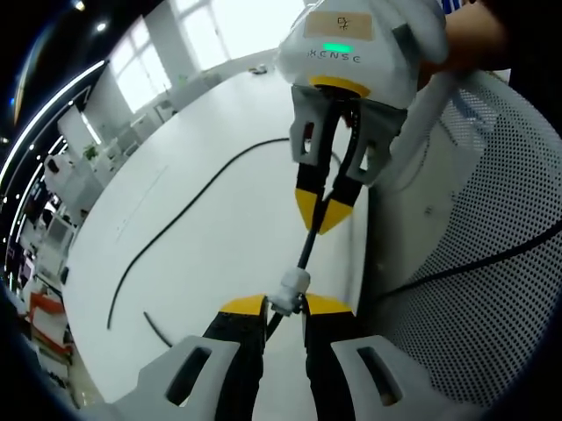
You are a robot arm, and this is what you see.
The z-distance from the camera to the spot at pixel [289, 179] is thirty-three centimetres.
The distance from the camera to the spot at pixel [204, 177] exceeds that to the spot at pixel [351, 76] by thirty-five centimetres.
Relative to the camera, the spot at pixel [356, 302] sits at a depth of eighteen centimetres.
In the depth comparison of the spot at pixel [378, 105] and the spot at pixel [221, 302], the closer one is the spot at pixel [378, 105].
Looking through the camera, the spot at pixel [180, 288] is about twenty-four centimetres away.
